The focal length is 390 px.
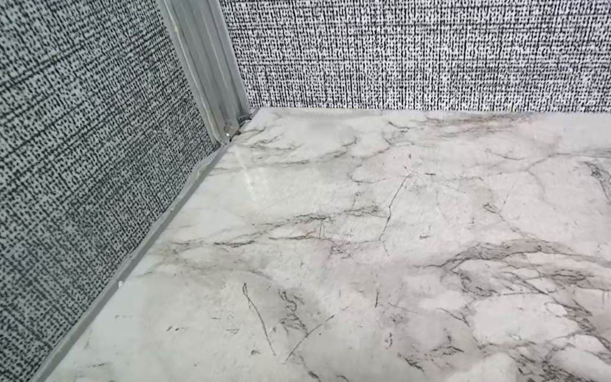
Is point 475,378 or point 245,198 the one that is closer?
point 475,378

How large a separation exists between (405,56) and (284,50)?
0.133 m

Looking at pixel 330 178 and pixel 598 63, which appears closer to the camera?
pixel 330 178

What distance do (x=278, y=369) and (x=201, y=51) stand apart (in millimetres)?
354

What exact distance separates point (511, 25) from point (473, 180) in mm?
172

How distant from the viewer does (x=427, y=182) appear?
29.9 centimetres

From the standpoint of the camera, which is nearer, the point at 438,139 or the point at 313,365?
the point at 313,365

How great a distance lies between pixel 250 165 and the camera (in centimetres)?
36.5

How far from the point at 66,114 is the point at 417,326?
29.9 cm

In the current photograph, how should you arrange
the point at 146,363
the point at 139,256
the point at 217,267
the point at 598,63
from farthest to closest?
1. the point at 598,63
2. the point at 139,256
3. the point at 217,267
4. the point at 146,363

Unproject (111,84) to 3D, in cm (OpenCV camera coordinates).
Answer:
(-15.5, -7.8, 38.1)

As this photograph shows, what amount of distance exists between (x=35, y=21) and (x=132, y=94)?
8.3cm

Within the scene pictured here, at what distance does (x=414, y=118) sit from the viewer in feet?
1.249

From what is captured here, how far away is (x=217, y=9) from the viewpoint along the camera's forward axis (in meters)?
0.466

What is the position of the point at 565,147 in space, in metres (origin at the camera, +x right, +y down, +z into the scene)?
(0.216, -0.035, 0.302)

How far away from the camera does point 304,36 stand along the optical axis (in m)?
0.449

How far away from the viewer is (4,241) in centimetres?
29.8

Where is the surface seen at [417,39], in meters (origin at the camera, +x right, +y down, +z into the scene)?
(0.115, -0.140, 0.405)

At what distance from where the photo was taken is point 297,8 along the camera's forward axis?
17.25 inches

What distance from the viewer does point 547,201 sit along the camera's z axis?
257mm

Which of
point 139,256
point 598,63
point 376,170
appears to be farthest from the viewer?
point 598,63

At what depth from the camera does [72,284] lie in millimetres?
334

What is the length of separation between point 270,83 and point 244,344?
0.325 metres
